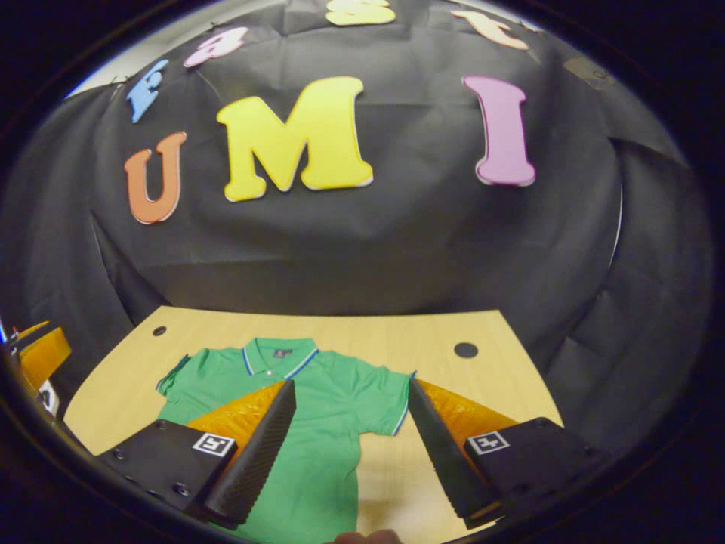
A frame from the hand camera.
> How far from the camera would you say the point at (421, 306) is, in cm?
Close to 60.0 centimeters.
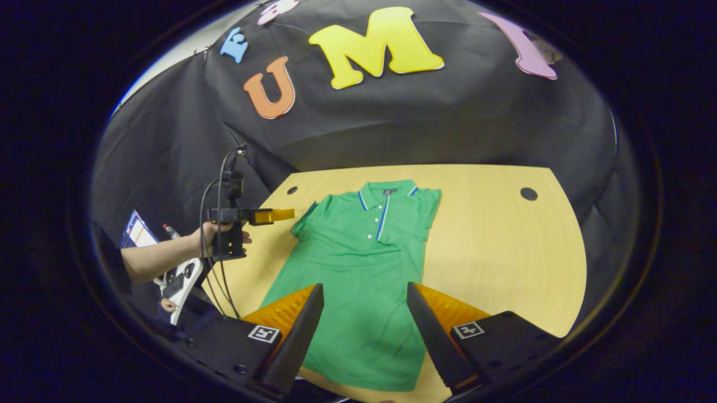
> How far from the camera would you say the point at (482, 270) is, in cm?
Close to 25.3 centimeters.
